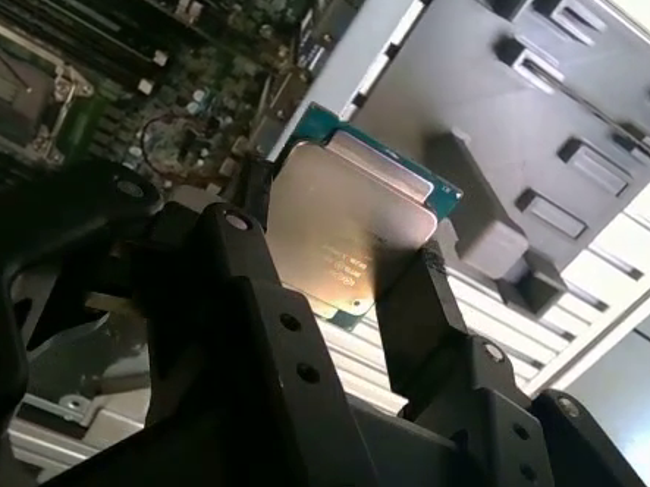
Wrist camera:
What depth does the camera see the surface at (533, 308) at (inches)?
18.1 inches
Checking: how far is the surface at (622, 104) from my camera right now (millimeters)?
407 millimeters
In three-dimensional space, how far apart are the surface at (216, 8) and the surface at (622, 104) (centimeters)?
28.5 centimeters
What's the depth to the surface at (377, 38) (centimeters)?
21.9 centimeters
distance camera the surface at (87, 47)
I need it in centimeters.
35.9 centimeters
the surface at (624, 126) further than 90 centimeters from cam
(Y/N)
N
